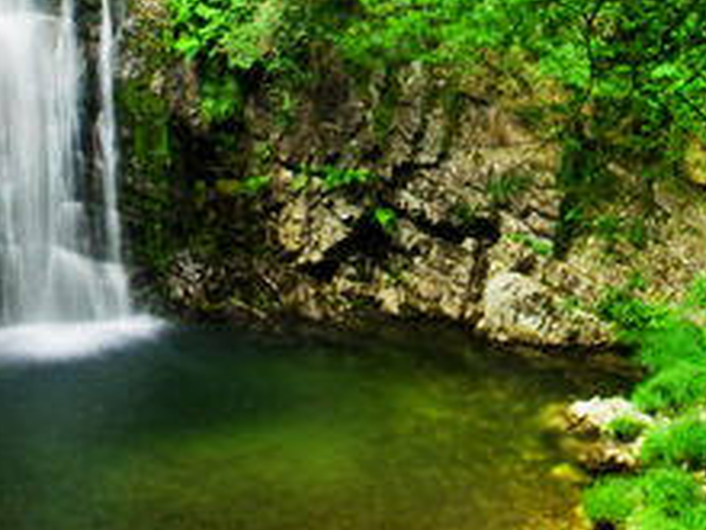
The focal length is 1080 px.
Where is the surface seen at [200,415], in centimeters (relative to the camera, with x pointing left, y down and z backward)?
(156, 161, -1217)

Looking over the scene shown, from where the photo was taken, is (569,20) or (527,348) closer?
(569,20)

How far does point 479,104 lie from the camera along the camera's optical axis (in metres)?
16.2

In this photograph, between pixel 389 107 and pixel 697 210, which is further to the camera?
pixel 389 107

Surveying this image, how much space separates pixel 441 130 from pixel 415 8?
39.4 feet

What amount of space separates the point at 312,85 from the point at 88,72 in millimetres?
3808

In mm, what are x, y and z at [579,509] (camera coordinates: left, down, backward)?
(-1943, 2044, -9035)

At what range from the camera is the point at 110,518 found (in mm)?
9443

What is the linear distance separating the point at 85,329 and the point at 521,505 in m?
9.21

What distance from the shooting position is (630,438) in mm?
10550

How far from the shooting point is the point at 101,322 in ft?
56.2

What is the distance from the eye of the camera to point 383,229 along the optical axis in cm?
1702

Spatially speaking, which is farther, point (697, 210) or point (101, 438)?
point (697, 210)

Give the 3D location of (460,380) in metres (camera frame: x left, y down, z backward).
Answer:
(-1.35, 1.37, -13.01)

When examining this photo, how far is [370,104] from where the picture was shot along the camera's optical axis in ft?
56.2

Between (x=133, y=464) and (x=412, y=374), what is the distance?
3.90 m

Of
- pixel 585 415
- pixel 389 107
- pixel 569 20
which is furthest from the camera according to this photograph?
pixel 389 107

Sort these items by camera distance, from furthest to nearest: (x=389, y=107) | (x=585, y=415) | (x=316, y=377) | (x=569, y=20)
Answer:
1. (x=389, y=107)
2. (x=316, y=377)
3. (x=585, y=415)
4. (x=569, y=20)

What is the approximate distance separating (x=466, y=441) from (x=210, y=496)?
8.52 feet

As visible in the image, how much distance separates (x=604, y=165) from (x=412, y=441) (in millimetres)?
6096

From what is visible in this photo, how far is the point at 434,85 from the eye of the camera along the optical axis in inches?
647

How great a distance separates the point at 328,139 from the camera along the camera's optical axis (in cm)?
1752

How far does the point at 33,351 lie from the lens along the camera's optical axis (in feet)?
50.0
